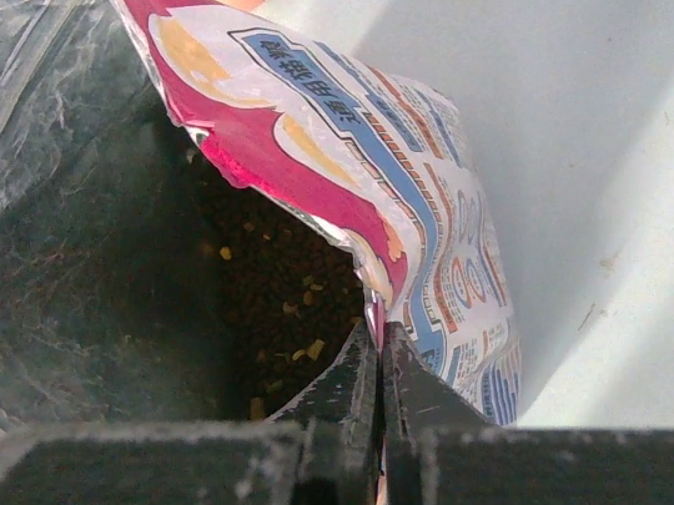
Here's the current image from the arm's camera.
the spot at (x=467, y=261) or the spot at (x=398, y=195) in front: spot at (x=398, y=195)
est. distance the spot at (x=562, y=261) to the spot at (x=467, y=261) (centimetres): 23.6
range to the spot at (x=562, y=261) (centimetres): 42.6
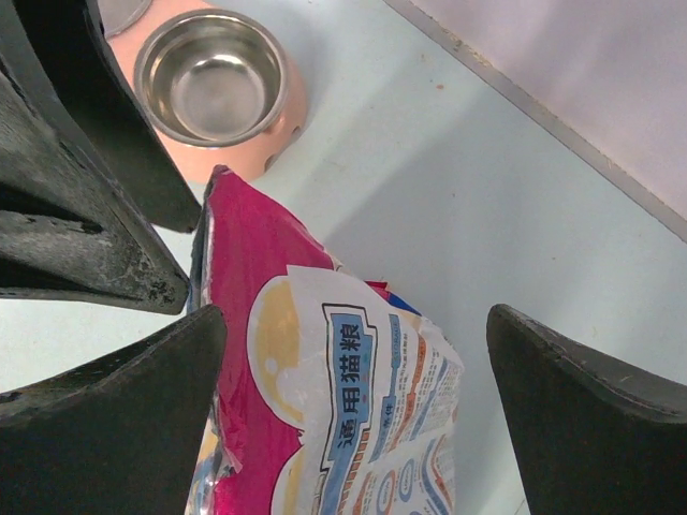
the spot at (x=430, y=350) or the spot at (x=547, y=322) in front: spot at (x=430, y=350)
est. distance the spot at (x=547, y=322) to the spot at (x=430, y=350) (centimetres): 25.0
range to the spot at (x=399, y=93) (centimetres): 47.6
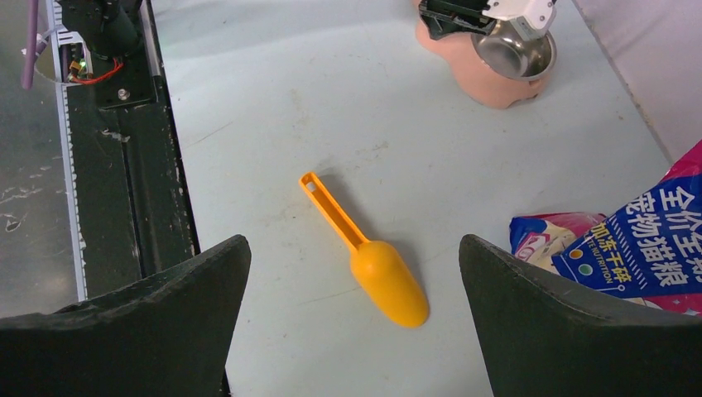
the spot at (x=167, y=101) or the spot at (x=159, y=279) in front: spot at (x=159, y=279)
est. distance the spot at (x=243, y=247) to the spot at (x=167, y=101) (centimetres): 42.9
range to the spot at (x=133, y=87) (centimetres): 47.2
